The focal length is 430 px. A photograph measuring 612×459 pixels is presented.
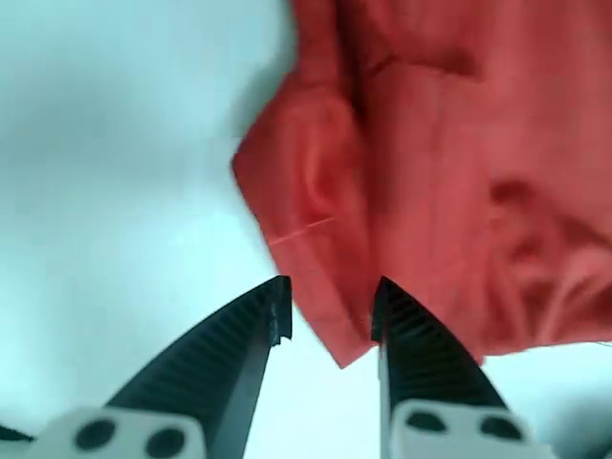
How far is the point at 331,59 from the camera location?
0.151 meters

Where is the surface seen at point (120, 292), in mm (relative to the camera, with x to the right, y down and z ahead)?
(-78, 25, 172)

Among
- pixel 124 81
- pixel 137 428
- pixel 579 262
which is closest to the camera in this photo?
pixel 137 428

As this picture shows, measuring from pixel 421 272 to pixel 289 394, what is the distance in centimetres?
8.2

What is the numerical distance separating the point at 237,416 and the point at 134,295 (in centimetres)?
10.1

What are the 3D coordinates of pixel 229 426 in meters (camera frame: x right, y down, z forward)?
(-0.017, 0.038, 0.085)

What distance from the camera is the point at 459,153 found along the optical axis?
0.525 ft

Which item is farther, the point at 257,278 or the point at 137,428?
the point at 257,278

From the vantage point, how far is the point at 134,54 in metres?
0.147

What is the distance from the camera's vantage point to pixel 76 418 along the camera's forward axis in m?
0.074

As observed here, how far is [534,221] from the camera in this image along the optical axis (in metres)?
0.175

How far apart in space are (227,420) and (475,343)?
135 mm

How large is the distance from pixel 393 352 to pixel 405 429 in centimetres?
2.5

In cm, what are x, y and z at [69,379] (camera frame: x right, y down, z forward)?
(-10.4, 6.3, 18.3)

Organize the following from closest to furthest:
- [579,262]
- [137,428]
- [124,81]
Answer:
1. [137,428]
2. [124,81]
3. [579,262]

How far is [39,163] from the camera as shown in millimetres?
155

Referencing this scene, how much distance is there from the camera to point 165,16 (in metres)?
0.144

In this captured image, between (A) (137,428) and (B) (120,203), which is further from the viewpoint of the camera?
(B) (120,203)

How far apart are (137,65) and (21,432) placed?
0.166 meters

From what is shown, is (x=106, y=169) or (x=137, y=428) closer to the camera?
(x=137, y=428)

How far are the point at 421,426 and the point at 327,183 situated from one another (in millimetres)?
102

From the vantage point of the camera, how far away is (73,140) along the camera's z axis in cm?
15.4

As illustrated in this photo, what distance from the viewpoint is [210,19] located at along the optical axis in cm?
14.5
